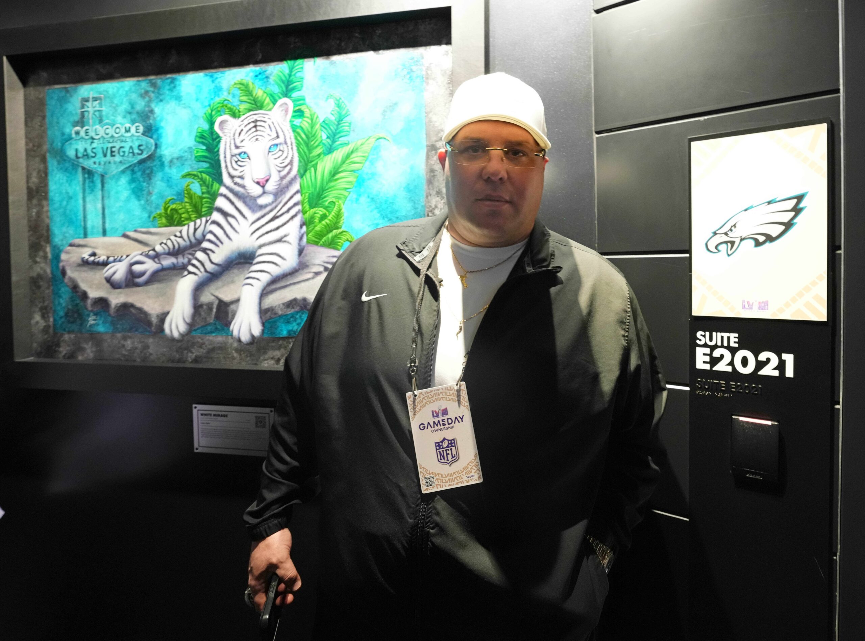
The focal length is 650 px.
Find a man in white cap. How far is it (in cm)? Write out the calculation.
Location: (465, 411)
Edge pixels: (422, 636), (526, 87)
Apparent size = sqrt((526 - 422)**2 + (636 - 87)**2) = 559 px
Actual size ~ 106.8 cm
Distance = focal length * actual size / apparent size = 650 * 106.8 / 559 = 124.2 cm
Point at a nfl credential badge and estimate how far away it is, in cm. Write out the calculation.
Location: (444, 438)
Edge pixels: (435, 388), (451, 486)
Apparent size = sqrt((451 - 435)**2 + (486 - 388)**2) = 99 px
Actual size ~ 18.3 cm
Distance = focal length * actual size / apparent size = 650 * 18.3 / 99 = 120.2 cm
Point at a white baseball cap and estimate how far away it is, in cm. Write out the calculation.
Location: (497, 105)
Edge pixels: (451, 100), (542, 111)
Apparent size = sqrt((542 - 451)**2 + (111 - 100)**2) = 92 px
Actual size ~ 17.8 cm
Distance = focal length * actual size / apparent size = 650 * 17.8 / 92 = 125.8 cm
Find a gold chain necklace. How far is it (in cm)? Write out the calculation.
Location: (476, 271)
Edge pixels: (456, 274), (521, 248)
Apparent size = sqrt((521 - 456)**2 + (274 - 248)**2) = 70 px
Actual size ~ 14.1 cm
Distance = focal length * actual size / apparent size = 650 * 14.1 / 70 = 130.9 cm
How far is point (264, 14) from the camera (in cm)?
162.3
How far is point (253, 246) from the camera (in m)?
1.694
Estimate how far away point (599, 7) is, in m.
1.508
